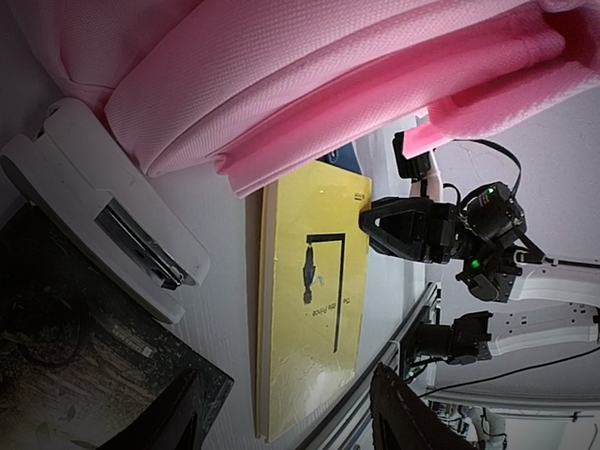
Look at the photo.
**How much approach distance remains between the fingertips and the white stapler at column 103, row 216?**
3.6 centimeters

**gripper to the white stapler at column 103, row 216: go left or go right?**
Left

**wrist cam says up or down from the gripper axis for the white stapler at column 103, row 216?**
Up

